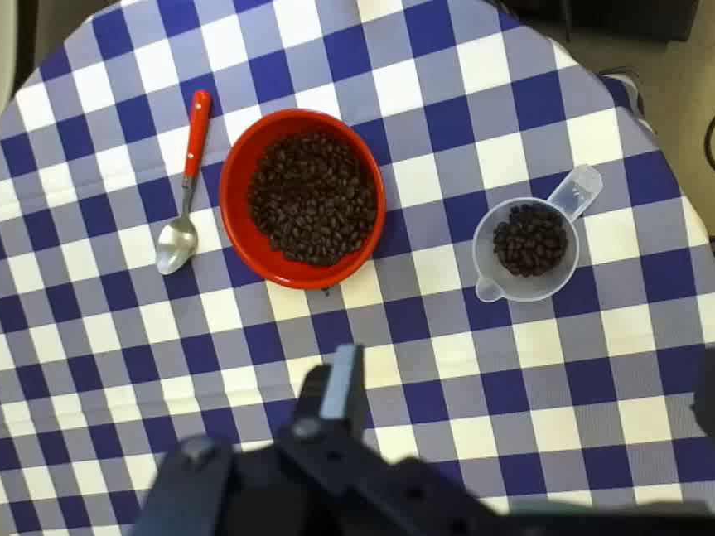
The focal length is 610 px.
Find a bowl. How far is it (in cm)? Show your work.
Pixel: (293, 274)
Edge pixels: (302, 109), (302, 288)
Size in pixels = 288 − 109 = 179 px
Real size ≈ 16.0 cm
Distance from the camera = focal length × real size ÷ size in pixels = 610 × 16.0 ÷ 179 = 54.5 cm
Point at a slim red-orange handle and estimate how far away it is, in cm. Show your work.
Pixel: (201, 98)
Edge pixels: (191, 177), (202, 90)
Size in pixels = √((202 − 191)² + (177 − 90)²) = 88 px
Real size ≈ 8.7 cm
Distance from the camera = focal length × real size ÷ size in pixels = 610 × 8.7 ÷ 88 = 60.3 cm
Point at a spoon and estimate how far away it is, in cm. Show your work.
Pixel: (176, 245)
Edge pixels: (169, 273), (211, 103)
Size in pixels = √((211 − 169)² + (273 − 103)²) = 175 px
Real size ≈ 18.5 cm
Distance from the camera = focal length × real size ÷ size in pixels = 610 × 18.5 ÷ 175 = 64.5 cm
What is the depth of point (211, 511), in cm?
9.1
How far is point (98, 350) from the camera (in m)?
0.71
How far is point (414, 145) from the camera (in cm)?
56.6
